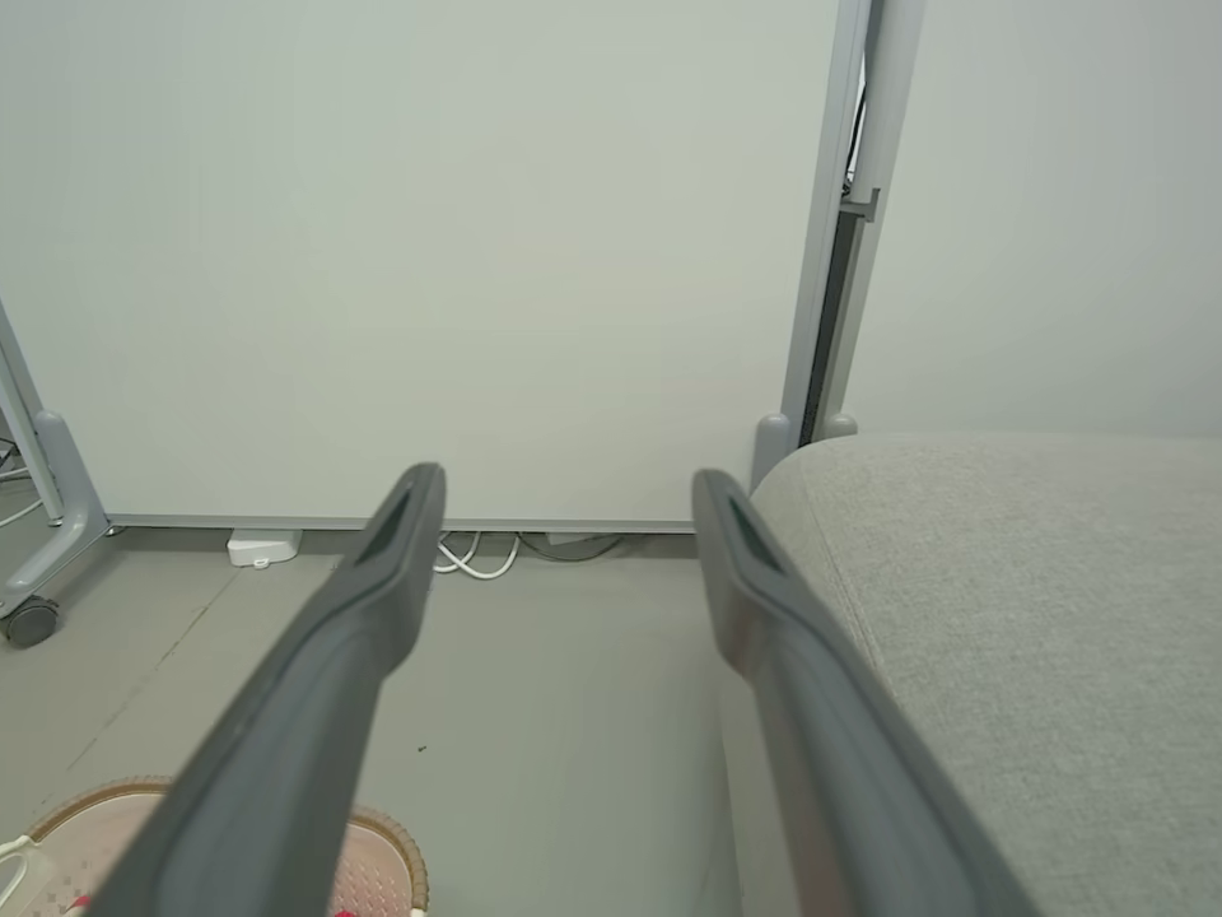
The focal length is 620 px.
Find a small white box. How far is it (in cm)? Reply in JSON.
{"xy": [259, 545], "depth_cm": 89.5}
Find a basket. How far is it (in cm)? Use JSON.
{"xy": [66, 851], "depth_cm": 41.5}
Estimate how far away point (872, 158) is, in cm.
61.6
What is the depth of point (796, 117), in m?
0.601
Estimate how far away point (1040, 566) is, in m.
0.312
